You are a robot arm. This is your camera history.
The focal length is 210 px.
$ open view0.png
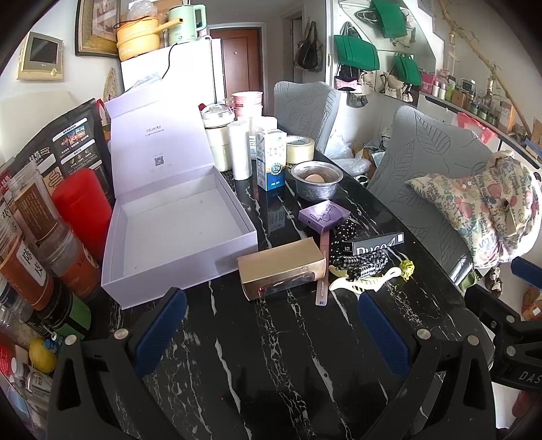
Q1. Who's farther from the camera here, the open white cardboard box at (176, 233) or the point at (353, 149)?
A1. point at (353, 149)

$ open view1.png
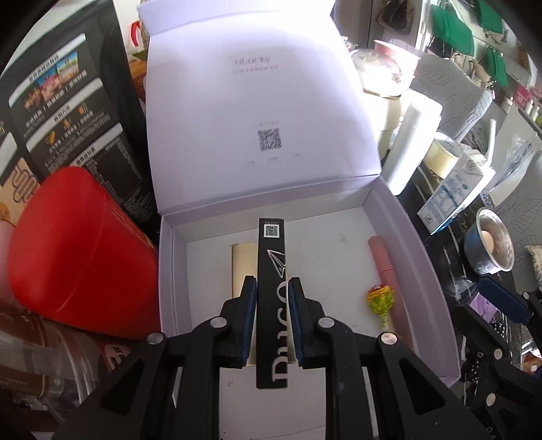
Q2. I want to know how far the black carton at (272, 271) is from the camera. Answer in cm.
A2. 12.9

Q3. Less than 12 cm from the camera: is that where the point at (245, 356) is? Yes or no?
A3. Yes

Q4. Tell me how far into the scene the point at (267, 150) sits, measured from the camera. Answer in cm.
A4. 17.2

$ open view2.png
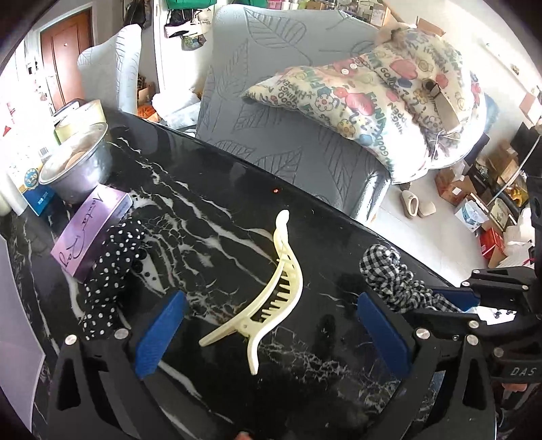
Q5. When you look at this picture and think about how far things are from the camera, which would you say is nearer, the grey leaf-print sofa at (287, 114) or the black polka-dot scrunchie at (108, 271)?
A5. black polka-dot scrunchie

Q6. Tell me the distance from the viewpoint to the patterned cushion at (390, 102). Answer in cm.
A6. 18.4

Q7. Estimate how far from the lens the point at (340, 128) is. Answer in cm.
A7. 21.3

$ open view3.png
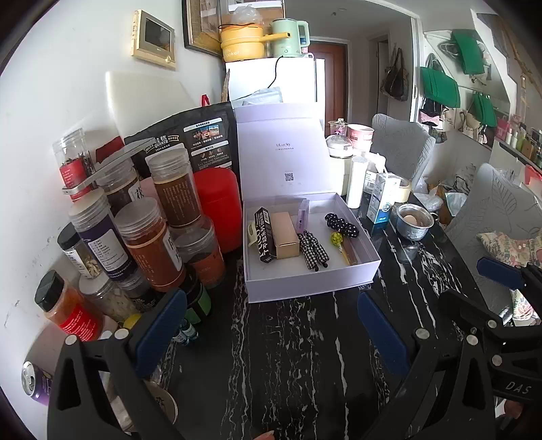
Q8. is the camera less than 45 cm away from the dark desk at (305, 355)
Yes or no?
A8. Yes

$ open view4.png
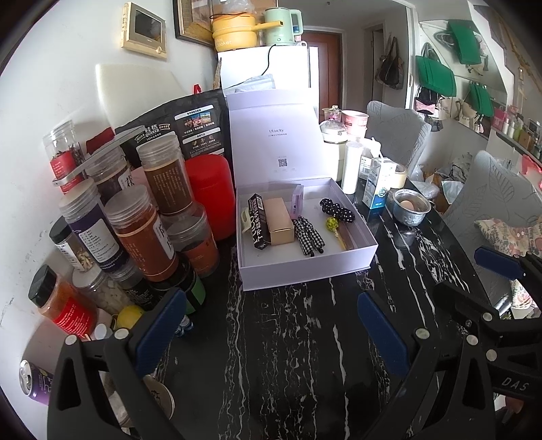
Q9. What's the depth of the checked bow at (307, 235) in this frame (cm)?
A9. 37.3

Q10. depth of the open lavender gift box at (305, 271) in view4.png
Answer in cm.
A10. 31.1

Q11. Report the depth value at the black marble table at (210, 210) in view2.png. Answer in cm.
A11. 17.0

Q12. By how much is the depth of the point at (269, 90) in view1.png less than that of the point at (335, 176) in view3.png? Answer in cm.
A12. 35.1

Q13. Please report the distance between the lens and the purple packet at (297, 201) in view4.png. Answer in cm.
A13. 38.3

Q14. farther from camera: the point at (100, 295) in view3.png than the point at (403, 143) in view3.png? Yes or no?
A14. No

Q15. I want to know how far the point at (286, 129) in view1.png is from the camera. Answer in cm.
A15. 17.1

